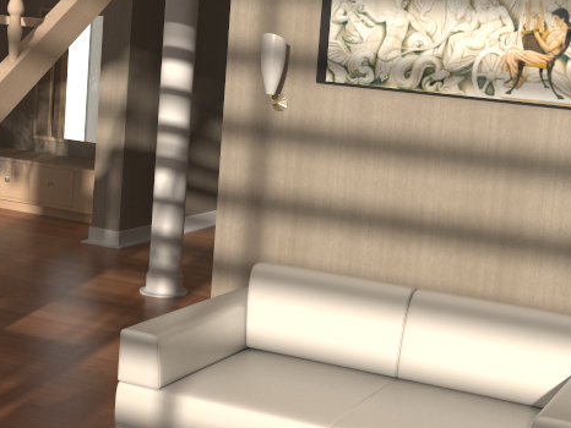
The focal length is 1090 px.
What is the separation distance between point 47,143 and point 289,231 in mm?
5360

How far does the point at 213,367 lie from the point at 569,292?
58.5 inches

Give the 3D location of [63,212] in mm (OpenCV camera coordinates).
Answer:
(-1829, -24, 9346)

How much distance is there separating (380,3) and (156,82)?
4016mm

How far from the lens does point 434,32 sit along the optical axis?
4.61 m

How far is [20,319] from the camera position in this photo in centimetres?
632

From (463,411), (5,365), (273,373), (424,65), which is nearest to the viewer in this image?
(463,411)

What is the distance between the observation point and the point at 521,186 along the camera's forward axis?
4516 millimetres

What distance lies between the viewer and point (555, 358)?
4.04 m

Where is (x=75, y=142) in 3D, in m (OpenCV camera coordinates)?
(-1.82, -0.63, 9.77)

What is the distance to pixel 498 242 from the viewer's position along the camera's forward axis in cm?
459

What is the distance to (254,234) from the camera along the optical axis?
5.16m

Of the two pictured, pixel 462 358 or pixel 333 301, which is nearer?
pixel 462 358

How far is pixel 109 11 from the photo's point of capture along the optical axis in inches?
321

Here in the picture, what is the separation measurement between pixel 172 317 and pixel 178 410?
0.41 meters

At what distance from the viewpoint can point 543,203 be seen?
448 cm

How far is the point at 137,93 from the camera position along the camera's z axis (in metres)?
8.29

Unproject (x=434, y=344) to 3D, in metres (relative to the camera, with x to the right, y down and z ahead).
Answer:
(0.58, 0.51, 4.26)

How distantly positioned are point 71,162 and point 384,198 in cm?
514

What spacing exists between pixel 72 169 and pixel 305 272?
491 cm

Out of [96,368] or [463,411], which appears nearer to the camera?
[463,411]

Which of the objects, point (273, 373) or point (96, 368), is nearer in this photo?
point (273, 373)

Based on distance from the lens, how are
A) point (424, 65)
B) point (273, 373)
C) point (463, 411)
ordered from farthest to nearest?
point (424, 65)
point (273, 373)
point (463, 411)
